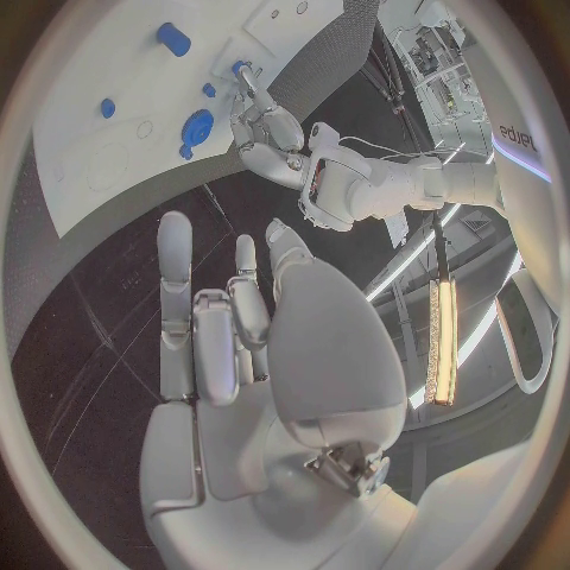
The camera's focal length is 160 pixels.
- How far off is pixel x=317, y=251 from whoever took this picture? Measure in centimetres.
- 112.1 centimetres or so.
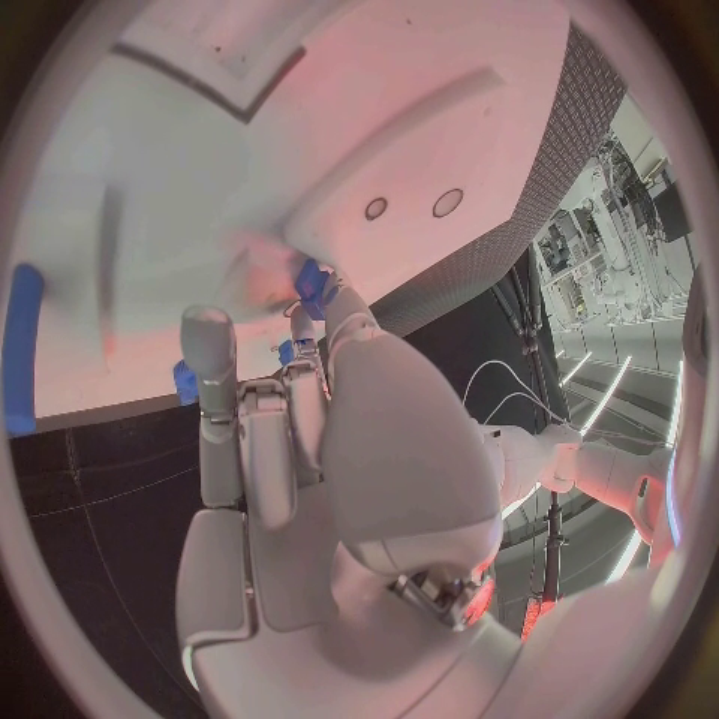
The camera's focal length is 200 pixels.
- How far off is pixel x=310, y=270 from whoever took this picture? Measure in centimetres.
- 11.2 centimetres or so.
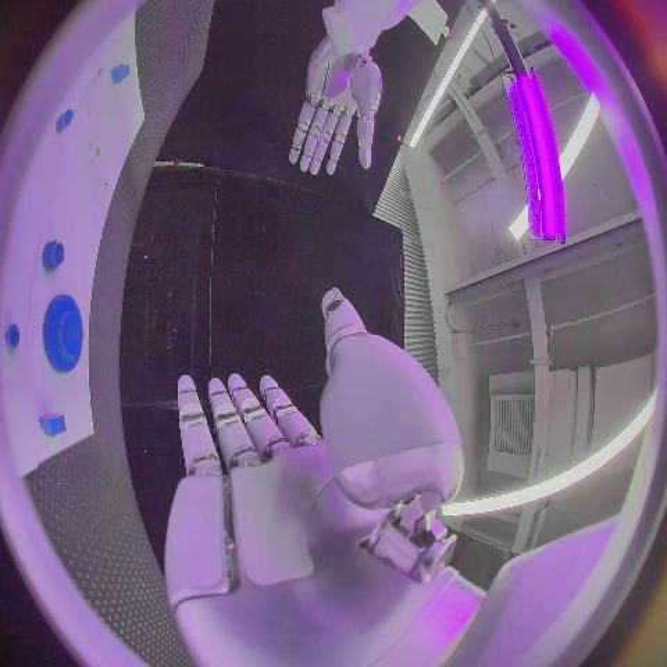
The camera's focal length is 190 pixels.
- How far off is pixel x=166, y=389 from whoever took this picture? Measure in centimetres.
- 55.6 centimetres or so.
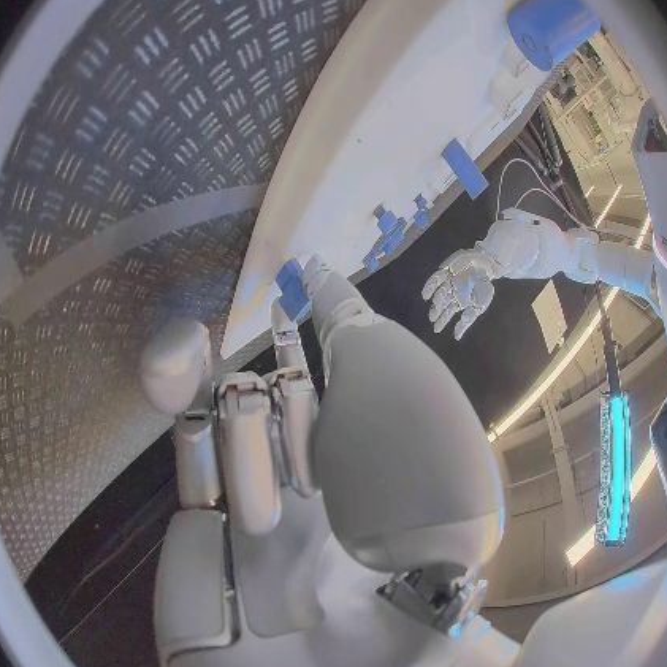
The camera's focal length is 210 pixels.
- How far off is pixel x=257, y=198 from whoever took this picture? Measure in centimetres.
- 8.1 centimetres or so.
